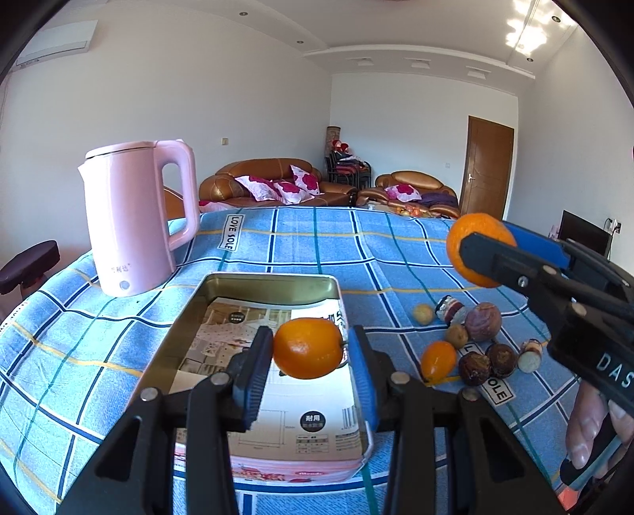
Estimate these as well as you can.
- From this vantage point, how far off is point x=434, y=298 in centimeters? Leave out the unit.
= 31.6
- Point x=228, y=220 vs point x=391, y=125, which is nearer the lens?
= point x=228, y=220
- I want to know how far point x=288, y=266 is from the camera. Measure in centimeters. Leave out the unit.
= 38.0
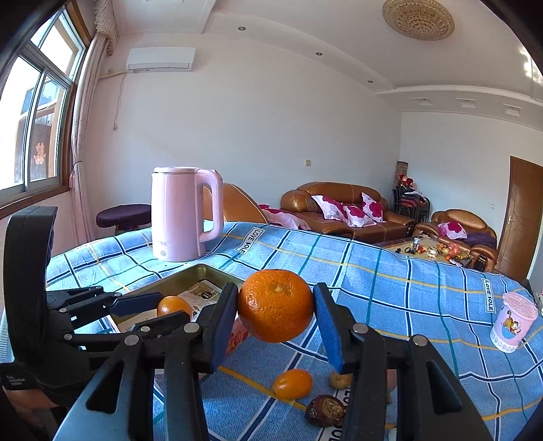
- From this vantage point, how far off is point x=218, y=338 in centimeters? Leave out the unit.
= 7.1
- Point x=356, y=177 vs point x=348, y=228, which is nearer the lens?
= point x=348, y=228
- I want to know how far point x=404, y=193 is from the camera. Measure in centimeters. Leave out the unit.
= 332.6
